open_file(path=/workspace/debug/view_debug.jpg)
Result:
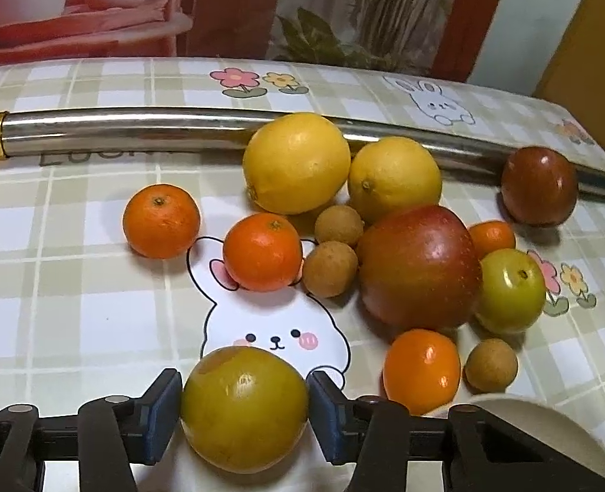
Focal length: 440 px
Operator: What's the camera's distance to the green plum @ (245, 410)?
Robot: 13.0cm
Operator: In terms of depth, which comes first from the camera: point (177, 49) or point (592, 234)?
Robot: point (592, 234)
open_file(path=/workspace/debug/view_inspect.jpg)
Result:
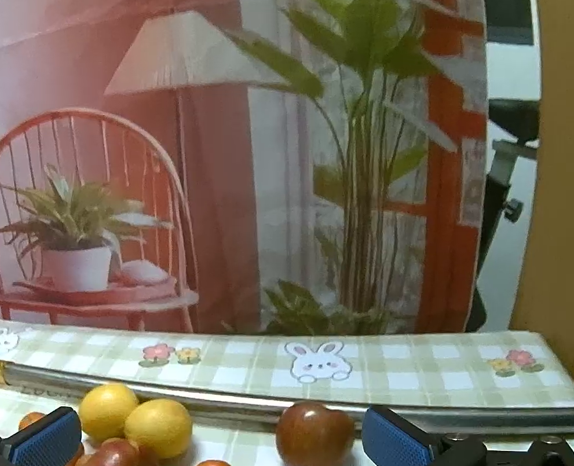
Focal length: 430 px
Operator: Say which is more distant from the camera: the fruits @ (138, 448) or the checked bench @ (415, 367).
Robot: the checked bench
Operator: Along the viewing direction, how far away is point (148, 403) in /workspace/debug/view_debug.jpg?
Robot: 10.6cm
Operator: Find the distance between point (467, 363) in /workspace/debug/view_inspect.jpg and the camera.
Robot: 47.9cm
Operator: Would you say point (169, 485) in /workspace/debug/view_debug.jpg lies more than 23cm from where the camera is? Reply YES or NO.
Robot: NO
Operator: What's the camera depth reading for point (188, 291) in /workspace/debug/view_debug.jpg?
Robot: 20.6cm
